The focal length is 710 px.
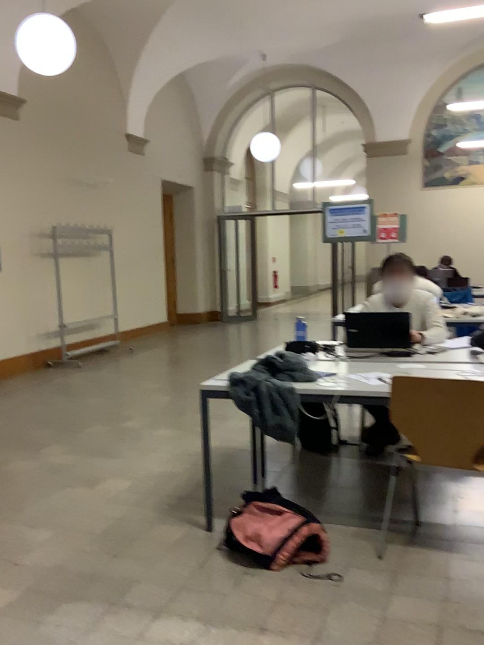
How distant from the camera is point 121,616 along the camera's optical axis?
2.57 m

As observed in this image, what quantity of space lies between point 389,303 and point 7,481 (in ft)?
8.44

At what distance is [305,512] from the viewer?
3.31 meters

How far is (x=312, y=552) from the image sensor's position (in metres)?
3.02

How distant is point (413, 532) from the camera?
11.0ft

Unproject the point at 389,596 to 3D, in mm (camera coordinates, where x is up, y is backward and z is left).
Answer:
(-1058, -2737, -572)

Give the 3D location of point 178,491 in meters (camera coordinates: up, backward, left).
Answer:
(-0.95, -3.96, 0.36)

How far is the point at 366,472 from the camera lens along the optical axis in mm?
4245

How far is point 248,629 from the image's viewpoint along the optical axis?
2480mm

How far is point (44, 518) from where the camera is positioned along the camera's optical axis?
356 centimetres

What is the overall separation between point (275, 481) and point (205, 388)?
3.60ft

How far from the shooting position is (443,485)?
12.9ft

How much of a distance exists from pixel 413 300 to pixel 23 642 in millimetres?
2997

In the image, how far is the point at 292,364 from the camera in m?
3.52

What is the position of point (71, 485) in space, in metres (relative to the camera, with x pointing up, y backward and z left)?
(-0.95, -4.07, 0.99)
